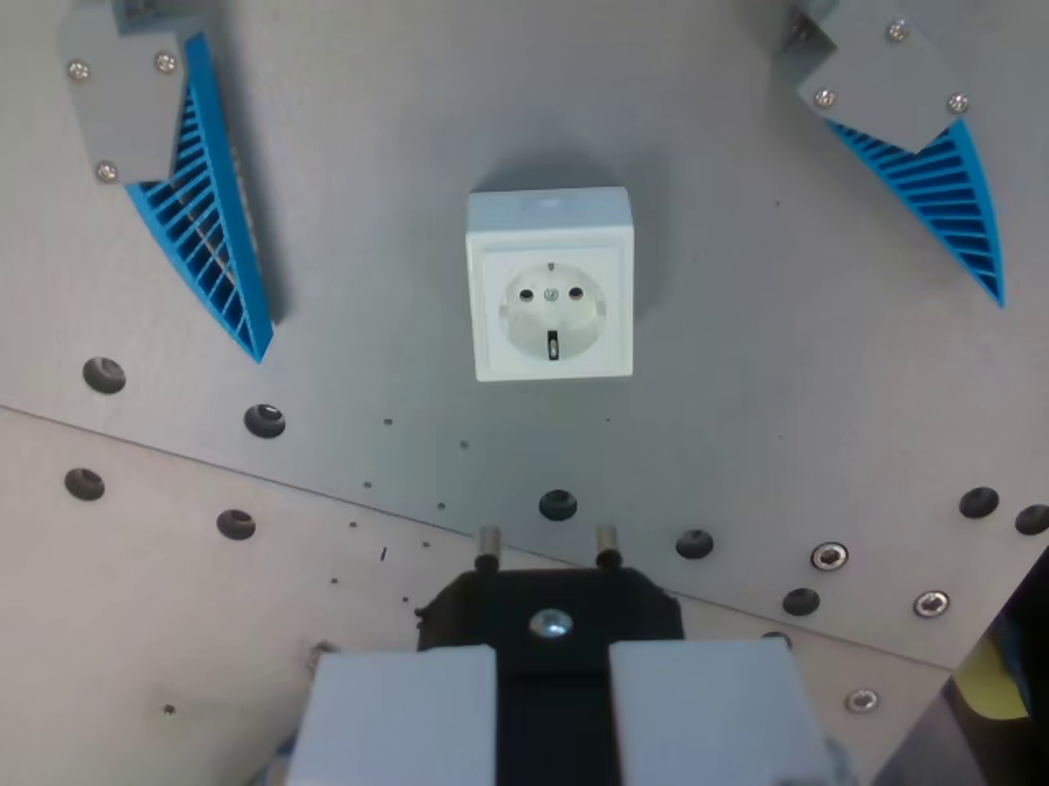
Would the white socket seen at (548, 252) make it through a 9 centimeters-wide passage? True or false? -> True.
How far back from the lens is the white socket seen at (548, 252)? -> Around 35.7 centimeters.
